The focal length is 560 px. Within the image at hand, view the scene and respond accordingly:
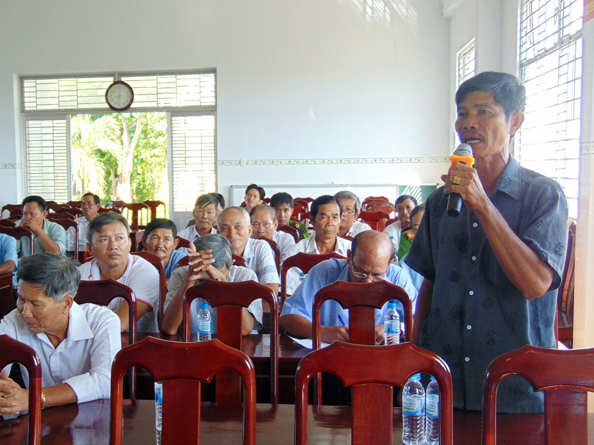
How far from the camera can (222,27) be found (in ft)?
27.2

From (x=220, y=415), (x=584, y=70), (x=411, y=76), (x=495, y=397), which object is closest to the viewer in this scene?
(x=495, y=397)

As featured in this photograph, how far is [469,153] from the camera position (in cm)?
131

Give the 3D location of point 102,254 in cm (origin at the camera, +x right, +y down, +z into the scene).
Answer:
(-98, 16, 279)

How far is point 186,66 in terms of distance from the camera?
27.5ft

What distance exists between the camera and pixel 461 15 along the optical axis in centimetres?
731

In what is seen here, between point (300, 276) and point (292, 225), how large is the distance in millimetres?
1656

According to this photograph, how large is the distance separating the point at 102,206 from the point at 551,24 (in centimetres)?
647

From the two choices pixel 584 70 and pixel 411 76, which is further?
pixel 411 76

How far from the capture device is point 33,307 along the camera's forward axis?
5.84 feet

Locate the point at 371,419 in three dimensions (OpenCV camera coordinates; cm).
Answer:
(16, 41, 116)

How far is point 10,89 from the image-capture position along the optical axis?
8.60 metres

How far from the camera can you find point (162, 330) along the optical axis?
8.42 ft

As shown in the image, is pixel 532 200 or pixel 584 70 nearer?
pixel 532 200

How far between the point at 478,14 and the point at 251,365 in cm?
590

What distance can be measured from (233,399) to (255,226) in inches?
100

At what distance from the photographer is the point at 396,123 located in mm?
8259

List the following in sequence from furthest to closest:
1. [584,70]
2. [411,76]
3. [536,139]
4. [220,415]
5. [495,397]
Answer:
1. [411,76]
2. [536,139]
3. [584,70]
4. [220,415]
5. [495,397]

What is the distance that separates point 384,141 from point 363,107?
0.59 m

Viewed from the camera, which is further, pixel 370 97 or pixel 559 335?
pixel 370 97

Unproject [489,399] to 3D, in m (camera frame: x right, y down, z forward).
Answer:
(0.39, 0.36, 1.13)

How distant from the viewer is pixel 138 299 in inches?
106

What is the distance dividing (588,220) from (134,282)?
2.27 meters
